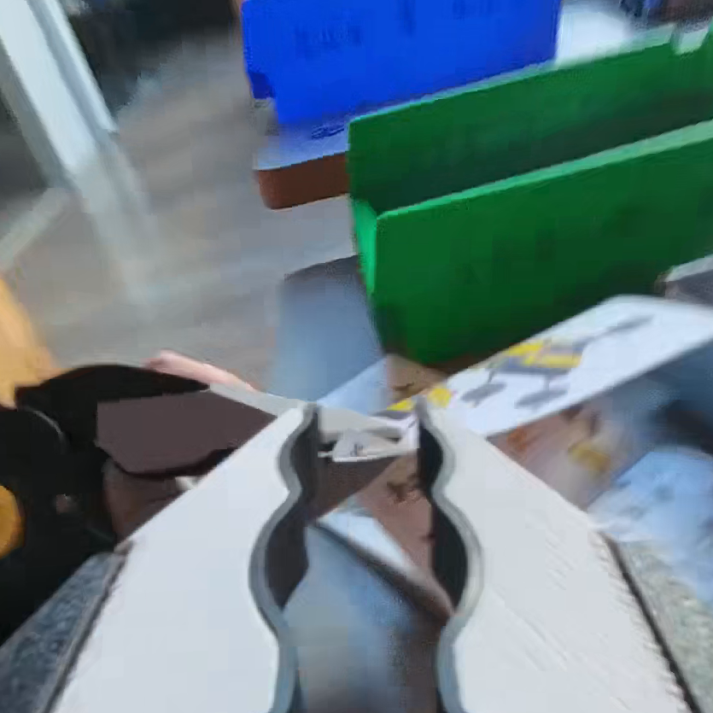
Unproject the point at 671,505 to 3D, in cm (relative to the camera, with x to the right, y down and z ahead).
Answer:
(13.1, 6.4, 27.6)

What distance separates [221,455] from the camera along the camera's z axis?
222mm

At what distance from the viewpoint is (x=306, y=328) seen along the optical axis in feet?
1.715

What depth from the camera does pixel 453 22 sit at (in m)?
0.670

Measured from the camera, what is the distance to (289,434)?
0.399 ft

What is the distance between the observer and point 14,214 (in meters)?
3.960

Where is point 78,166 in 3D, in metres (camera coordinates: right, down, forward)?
(-1.726, -1.104, 4.635)

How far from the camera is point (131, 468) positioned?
8.92 inches

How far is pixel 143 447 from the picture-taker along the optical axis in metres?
0.227

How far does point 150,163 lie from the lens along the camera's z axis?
14.072 feet

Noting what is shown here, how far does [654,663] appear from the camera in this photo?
72 millimetres

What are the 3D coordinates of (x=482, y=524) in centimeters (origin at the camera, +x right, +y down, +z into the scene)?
(1.8, 2.5, 9.7)
